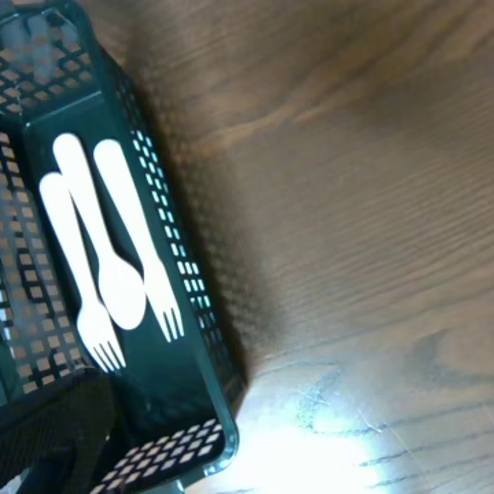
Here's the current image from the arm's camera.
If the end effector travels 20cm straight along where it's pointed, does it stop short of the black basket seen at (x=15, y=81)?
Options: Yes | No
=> Yes
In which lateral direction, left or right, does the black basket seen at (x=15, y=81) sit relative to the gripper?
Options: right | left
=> left
